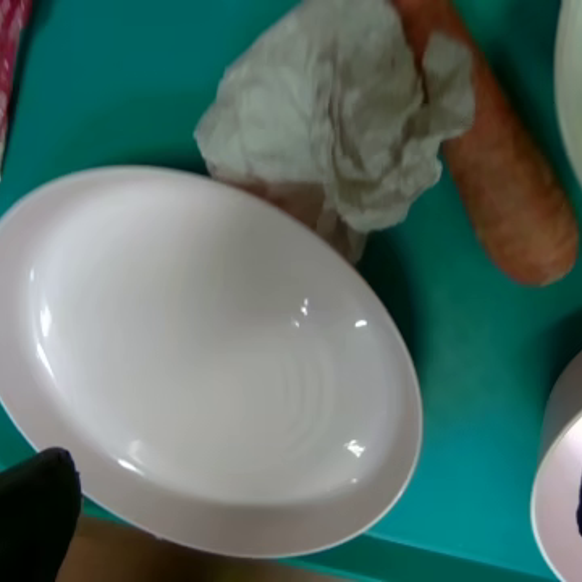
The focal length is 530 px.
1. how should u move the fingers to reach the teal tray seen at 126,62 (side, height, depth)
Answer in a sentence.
The fingertips need to go 2.8in to the left, 2.5in up and 5.1in forward.
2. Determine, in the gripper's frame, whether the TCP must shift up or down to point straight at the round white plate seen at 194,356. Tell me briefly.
Go down.
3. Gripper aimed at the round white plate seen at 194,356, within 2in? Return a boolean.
false
